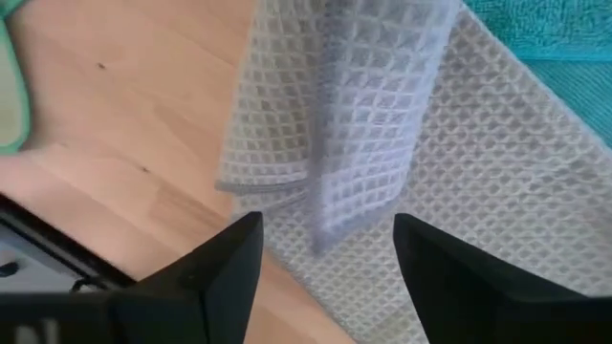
Horizontally, the teal towel located at x=556, y=32 is offset from the gripper to the right.
Counting only the direction the gripper points, the teal towel located at x=556, y=32 is ahead of the jaw tips by 7.2 centimeters.
In the end effector's frame, the teal towel located at x=556, y=32's up/down displacement from the approach line is 6.7 centimeters up.
